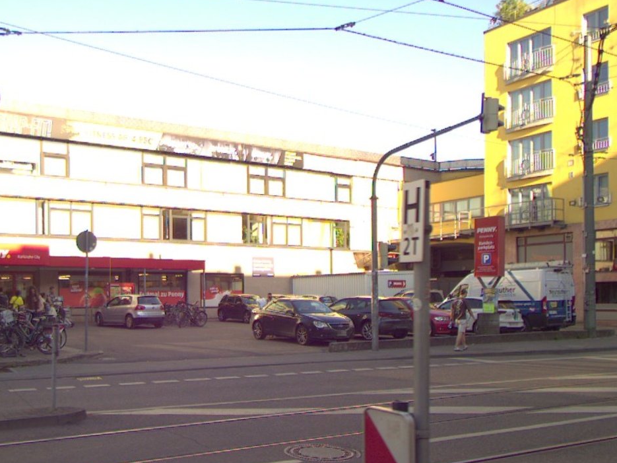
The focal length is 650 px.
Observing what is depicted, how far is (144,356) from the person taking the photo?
1567cm

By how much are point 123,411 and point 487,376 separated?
286 inches

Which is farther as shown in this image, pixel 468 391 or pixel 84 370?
pixel 84 370

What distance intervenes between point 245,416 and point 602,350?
1421 cm

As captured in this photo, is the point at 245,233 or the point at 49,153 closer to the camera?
the point at 49,153

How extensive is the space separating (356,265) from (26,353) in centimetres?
3266

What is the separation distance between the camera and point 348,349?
17958 mm

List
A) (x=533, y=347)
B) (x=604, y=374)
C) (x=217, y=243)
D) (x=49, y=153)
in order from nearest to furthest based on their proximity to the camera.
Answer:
(x=604, y=374) < (x=533, y=347) < (x=49, y=153) < (x=217, y=243)

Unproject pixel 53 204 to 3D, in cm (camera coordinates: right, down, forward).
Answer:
(-1330, -143, 3258)

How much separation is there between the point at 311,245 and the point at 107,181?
14.6 metres

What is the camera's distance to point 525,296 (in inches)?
1037

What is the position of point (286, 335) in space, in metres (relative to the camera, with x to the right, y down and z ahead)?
(-0.78, 3.38, 21.87)

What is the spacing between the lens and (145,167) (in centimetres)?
3651

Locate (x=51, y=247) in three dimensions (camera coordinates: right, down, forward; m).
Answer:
(-13.22, 0.70, 32.09)

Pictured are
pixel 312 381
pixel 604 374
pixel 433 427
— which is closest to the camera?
pixel 433 427

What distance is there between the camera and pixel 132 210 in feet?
118

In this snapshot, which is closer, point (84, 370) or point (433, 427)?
point (433, 427)

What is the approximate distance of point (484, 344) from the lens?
67.4ft

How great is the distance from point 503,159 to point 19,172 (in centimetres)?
2734

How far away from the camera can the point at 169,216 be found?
4472 centimetres

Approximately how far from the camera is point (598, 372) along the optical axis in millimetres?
13679

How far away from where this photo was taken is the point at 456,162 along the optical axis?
50.4 metres

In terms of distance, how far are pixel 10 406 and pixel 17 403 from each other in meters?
1.01
